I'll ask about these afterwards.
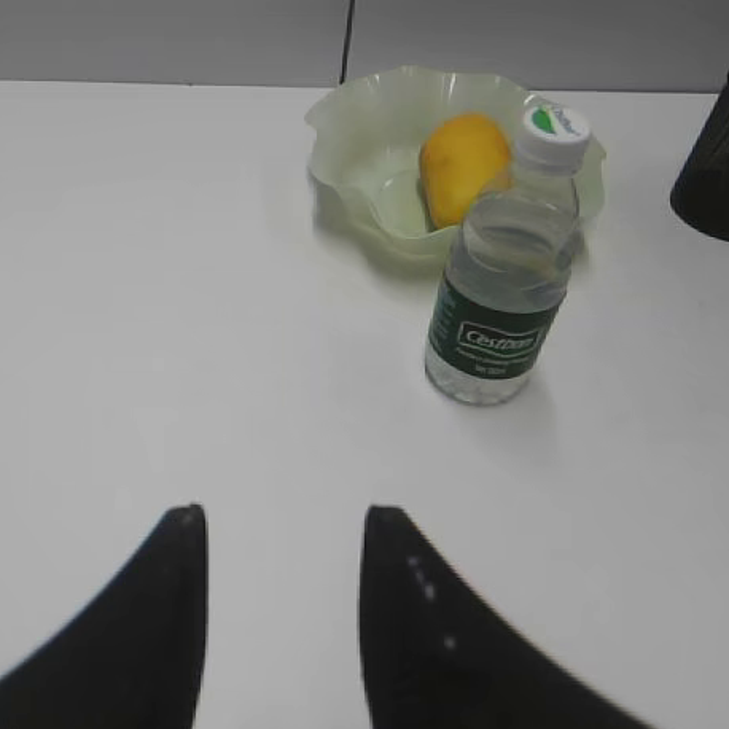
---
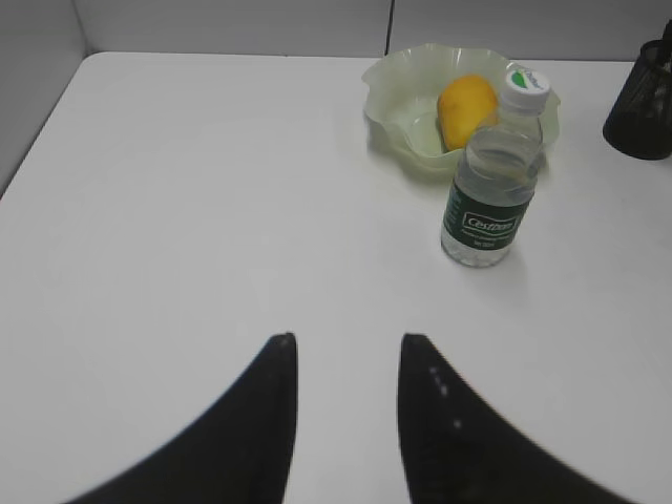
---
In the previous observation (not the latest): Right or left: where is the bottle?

Right.

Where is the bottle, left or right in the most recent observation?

Right.

